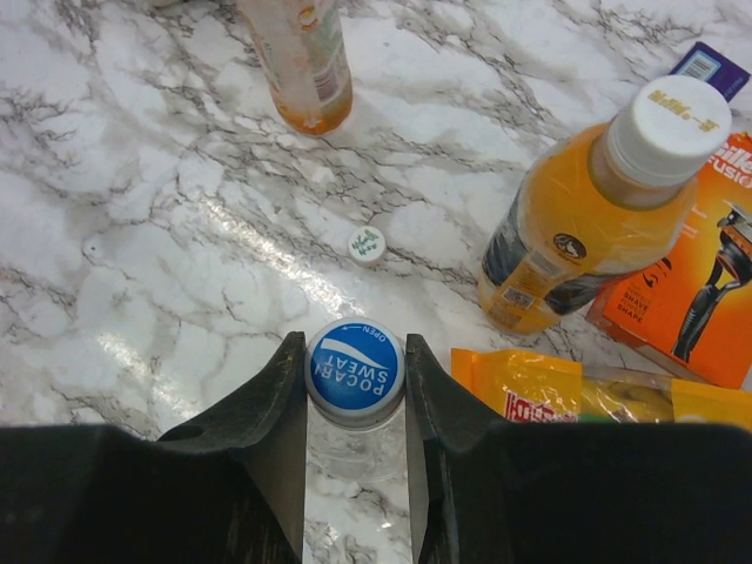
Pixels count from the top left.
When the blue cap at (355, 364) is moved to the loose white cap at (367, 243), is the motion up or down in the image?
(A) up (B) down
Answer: A
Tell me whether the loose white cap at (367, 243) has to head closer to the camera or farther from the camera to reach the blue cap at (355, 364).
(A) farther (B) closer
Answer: B
